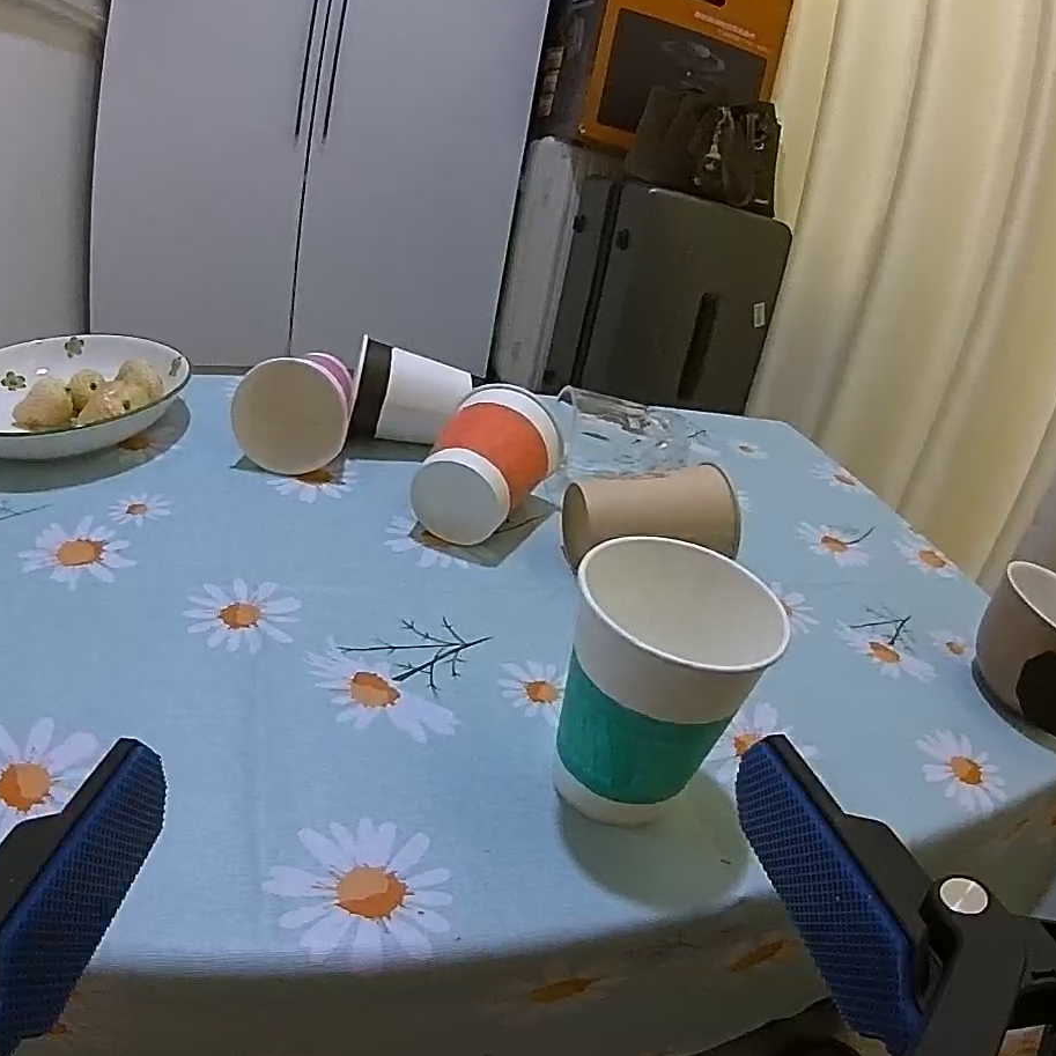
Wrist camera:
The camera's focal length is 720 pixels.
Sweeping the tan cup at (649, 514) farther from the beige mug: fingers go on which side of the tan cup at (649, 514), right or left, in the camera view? Right.
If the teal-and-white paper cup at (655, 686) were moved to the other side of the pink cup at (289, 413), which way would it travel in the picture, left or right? Left.
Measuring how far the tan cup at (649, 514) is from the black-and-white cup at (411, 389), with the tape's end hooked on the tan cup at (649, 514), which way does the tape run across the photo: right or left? Left.
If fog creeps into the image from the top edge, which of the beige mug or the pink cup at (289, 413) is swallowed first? The pink cup.
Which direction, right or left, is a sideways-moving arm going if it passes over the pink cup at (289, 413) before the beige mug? Right.
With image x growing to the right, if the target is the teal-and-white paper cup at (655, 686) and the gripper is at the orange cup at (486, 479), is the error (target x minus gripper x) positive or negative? Positive.
